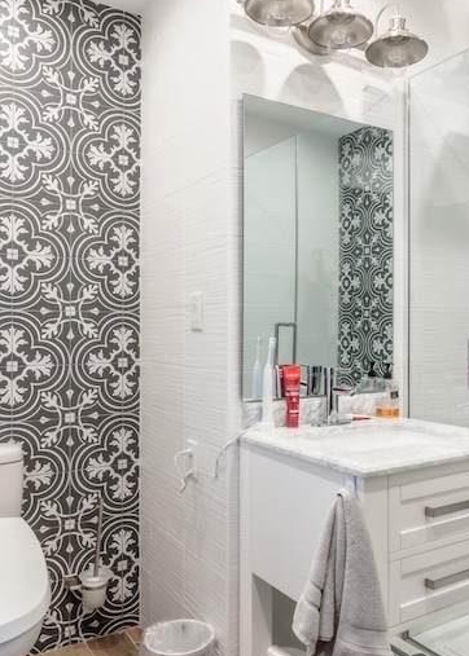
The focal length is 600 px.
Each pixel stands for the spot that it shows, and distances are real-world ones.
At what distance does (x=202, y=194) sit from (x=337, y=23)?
2.09 ft

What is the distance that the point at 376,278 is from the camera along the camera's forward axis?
211cm

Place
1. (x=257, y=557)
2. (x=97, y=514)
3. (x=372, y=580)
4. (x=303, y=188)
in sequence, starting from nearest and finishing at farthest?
(x=372, y=580) < (x=257, y=557) < (x=303, y=188) < (x=97, y=514)

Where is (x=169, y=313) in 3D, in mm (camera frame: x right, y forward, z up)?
(-232, 2241, 43)

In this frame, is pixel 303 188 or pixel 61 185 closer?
pixel 303 188

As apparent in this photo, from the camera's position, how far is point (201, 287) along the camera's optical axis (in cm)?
200

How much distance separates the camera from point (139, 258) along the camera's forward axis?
251cm

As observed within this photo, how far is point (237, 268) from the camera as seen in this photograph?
73.3 inches

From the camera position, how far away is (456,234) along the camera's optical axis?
2246mm

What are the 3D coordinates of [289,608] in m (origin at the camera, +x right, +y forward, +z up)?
(0.17, 1.83, -0.90)

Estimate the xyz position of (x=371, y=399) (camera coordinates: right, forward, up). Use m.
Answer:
(0.48, 2.07, -0.25)

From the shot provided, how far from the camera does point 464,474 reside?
143 cm

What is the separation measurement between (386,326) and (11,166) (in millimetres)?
1442

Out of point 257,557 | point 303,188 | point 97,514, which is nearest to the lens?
point 257,557

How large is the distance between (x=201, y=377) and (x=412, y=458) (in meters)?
0.82

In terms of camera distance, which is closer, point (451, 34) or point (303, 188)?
point (303, 188)

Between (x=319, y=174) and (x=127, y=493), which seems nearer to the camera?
(x=319, y=174)

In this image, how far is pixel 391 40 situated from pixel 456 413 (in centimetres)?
127

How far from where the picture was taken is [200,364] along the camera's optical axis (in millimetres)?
1989

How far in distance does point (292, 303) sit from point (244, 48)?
762 millimetres

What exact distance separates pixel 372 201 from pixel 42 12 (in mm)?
1377

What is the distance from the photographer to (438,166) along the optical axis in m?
2.26

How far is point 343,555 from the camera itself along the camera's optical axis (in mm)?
1250
